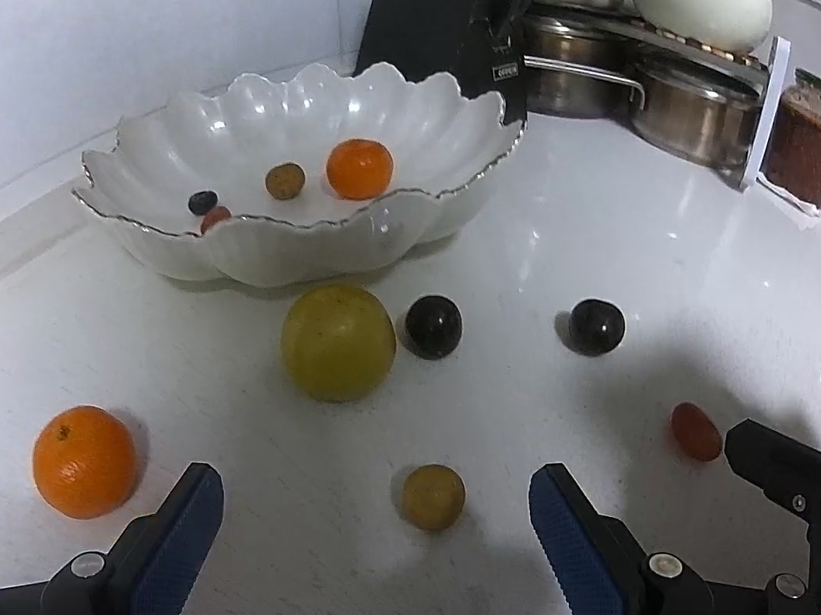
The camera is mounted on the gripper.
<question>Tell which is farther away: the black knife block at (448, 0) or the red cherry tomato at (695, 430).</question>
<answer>The black knife block.</answer>
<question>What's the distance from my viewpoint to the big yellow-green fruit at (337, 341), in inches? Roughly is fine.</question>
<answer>7 inches.</answer>
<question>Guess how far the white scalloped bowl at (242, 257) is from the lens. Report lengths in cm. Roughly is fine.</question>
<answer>20 centimetres.</answer>
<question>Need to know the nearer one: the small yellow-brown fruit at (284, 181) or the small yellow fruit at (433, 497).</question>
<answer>The small yellow fruit.</answer>
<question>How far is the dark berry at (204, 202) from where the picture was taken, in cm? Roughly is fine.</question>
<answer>30 centimetres.</answer>
